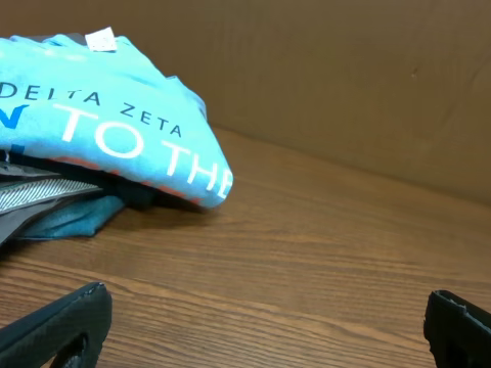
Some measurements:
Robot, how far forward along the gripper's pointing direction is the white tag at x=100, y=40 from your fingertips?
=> Roughly 29.8 cm ahead of the tips.
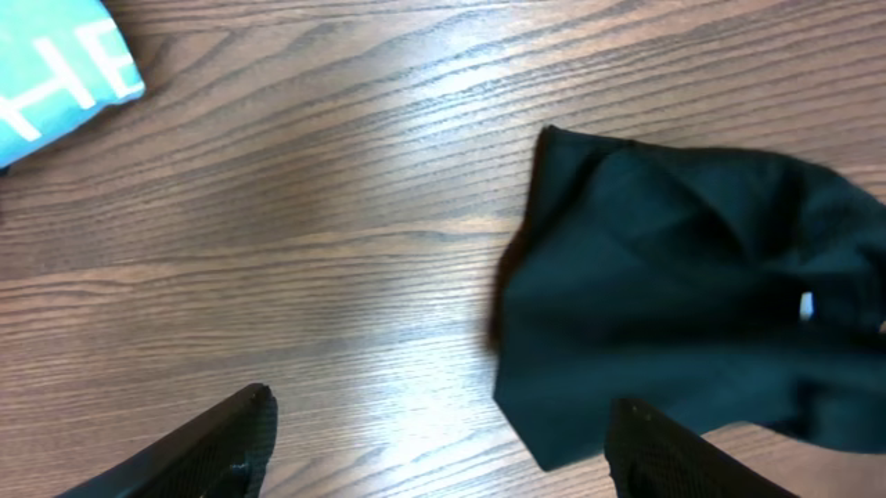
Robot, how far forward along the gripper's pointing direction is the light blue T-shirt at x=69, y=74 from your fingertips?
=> Roughly 12.7 cm ahead of the tips.
